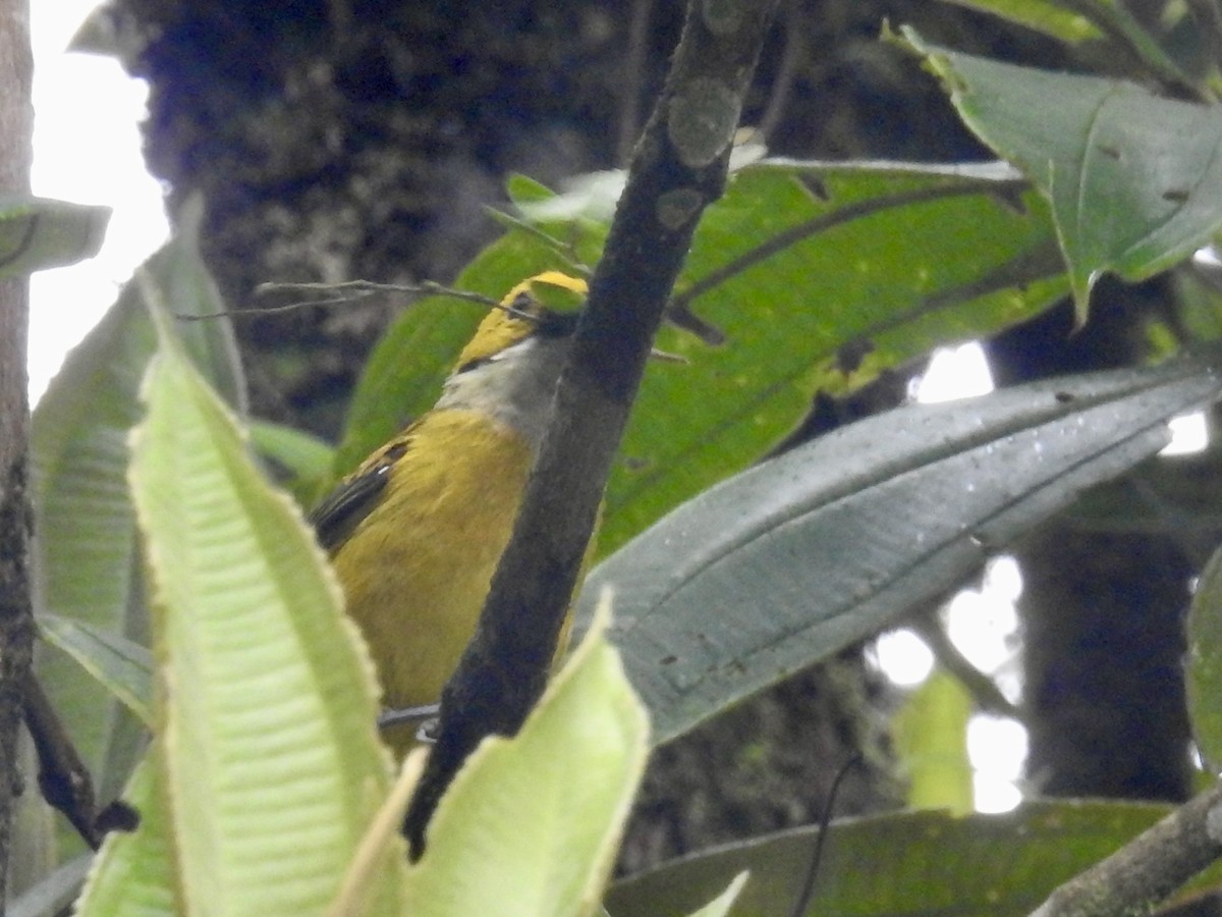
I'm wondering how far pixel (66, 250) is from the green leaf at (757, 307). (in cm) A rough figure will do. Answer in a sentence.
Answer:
The direct distance between the green leaf at (757, 307) and pixel (66, 250) works out to 14 cm.
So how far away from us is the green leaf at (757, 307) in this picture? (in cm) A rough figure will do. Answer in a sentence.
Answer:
The camera sees the green leaf at (757, 307) at a depth of 46 cm.
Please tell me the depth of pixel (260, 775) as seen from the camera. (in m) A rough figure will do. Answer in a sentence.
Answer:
Pixel (260, 775) is at a depth of 0.30 m.
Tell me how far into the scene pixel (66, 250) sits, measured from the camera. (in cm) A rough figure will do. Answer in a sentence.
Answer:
Pixel (66, 250) sits 38 cm from the camera.
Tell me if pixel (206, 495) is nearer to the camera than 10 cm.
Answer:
No.
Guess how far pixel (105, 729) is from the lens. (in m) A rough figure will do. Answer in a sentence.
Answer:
In this image, the depth of pixel (105, 729) is roughly 0.44 m.
